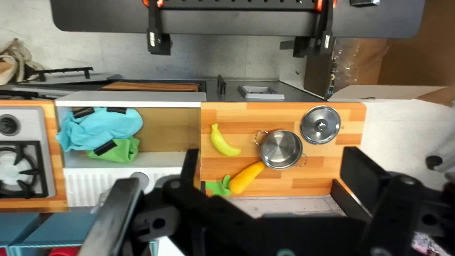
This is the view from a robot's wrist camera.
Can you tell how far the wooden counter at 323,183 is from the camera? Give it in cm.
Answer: About 67.7 cm.
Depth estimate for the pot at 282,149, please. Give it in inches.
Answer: About 25.0 in.
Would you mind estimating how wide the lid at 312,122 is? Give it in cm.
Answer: About 9.6 cm.
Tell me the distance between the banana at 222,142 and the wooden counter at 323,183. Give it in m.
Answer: About 0.294 m.
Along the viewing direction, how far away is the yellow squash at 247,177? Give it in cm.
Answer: About 63.1 cm.
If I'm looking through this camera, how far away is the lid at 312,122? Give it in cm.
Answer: About 62.2 cm.
